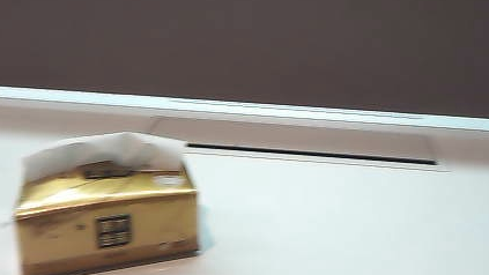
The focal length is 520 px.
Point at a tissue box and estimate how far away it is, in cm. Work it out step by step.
Location: (95, 217)
Endpoints: (97, 163), (115, 267)
Size in the image = sqrt((115 - 97)**2 + (267 - 163)**2) = 106 px
True size ~ 8.6 cm
Depth = focal length * true size / size in the image = 520 * 8.6 / 106 = 42.2 cm
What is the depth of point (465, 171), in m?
0.626
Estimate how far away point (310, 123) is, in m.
0.755
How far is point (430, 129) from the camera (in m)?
0.753
